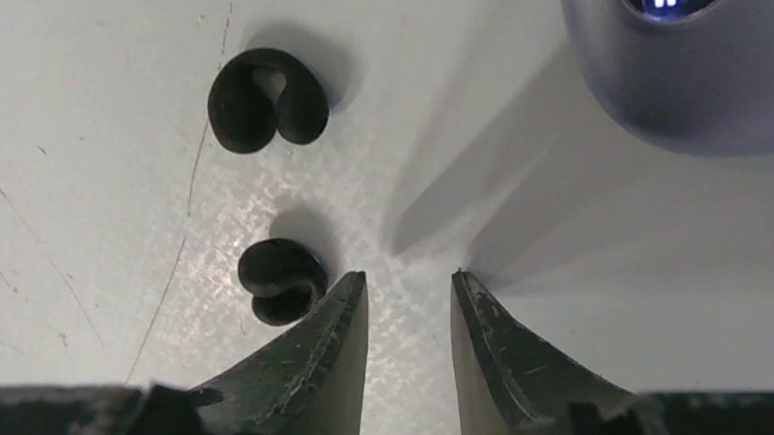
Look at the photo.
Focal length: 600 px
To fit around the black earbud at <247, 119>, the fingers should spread 2.6 centimetres.
